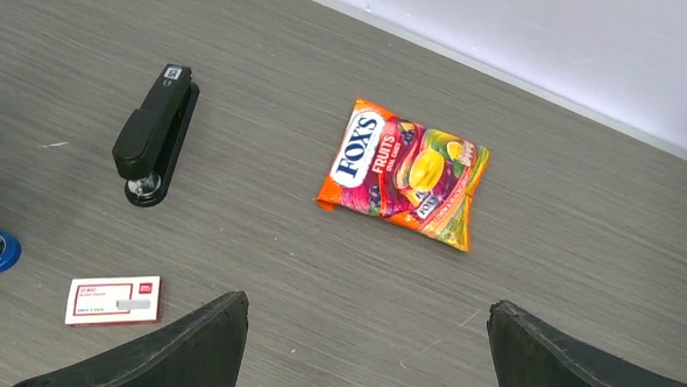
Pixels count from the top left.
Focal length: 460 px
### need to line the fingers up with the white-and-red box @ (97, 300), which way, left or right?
Left

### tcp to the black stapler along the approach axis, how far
23.0 cm

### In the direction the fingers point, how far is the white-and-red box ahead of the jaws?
12.5 cm

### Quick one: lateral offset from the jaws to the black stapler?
19.2 cm left

